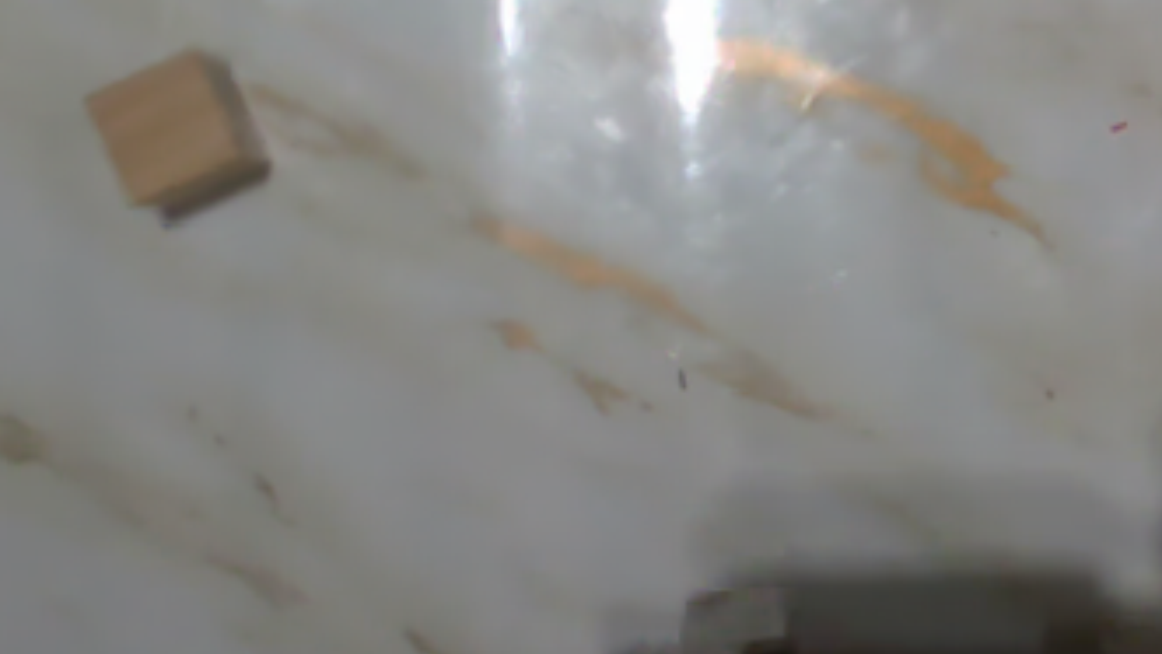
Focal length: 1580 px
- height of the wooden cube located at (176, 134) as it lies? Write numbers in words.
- Twenty-eight millimetres.
